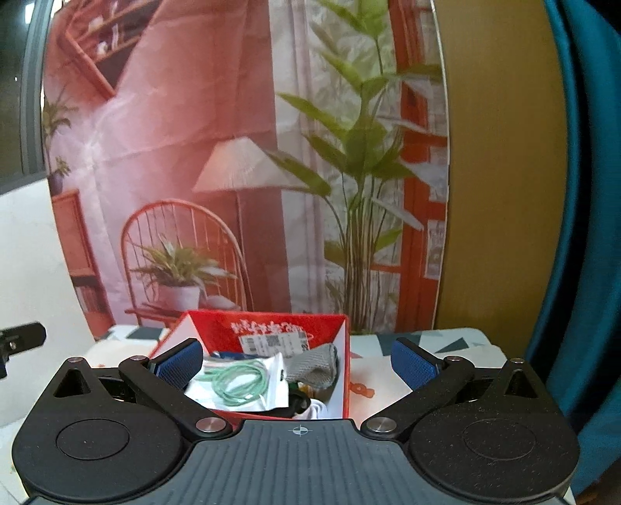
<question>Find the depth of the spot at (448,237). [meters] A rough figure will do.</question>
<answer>0.64 m.</answer>
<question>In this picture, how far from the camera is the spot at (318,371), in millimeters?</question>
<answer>391 mm.</answer>
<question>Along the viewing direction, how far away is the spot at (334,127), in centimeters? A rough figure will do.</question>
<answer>59 cm.</answer>
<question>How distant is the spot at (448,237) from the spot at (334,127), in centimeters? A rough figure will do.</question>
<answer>38 cm.</answer>
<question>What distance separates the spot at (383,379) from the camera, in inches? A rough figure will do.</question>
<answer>20 in.</answer>
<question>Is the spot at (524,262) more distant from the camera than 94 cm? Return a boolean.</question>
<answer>False</answer>
